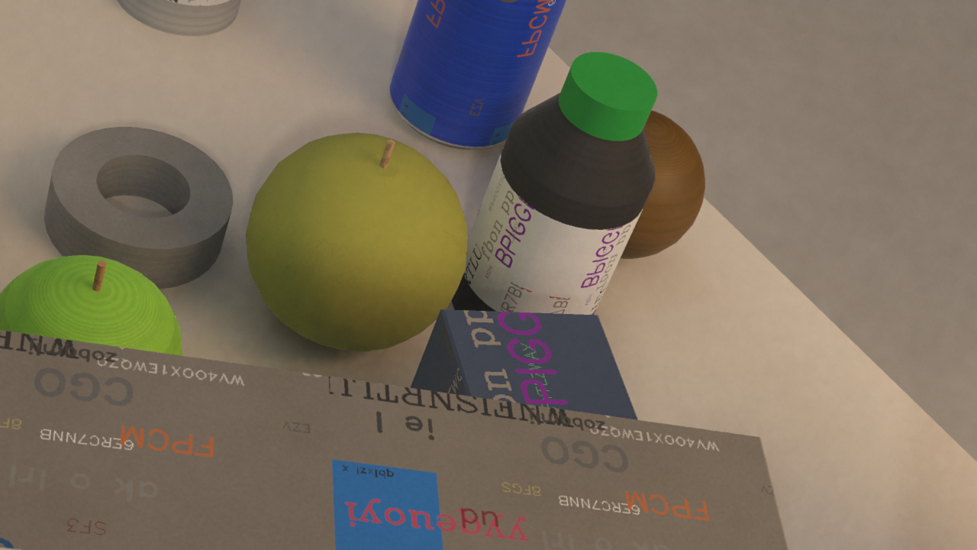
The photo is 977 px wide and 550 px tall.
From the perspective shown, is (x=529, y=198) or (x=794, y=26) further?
(x=794, y=26)

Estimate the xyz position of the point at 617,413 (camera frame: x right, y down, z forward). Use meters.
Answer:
(0.038, 0.041, 0.576)

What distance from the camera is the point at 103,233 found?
2.096 feet

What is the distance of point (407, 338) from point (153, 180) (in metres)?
0.112

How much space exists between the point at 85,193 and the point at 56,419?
30.3 cm

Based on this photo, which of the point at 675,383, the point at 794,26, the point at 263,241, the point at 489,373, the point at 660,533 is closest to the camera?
the point at 660,533

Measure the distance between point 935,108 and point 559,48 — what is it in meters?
0.433

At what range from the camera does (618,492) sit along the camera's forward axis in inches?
15.22

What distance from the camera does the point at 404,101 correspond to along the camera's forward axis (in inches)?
29.62

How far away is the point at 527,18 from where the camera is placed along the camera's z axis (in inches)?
28.15

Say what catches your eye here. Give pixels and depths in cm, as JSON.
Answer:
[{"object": "bottle", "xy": [563, 195], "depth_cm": 63.6}]

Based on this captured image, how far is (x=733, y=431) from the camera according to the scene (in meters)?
0.688

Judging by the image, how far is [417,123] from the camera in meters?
0.751

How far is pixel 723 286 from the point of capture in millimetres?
746

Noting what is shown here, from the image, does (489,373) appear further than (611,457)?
Yes

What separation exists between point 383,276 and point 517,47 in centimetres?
14.4

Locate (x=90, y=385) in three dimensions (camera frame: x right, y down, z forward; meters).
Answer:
(-0.075, 0.021, 0.366)

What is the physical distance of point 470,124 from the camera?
0.746 m
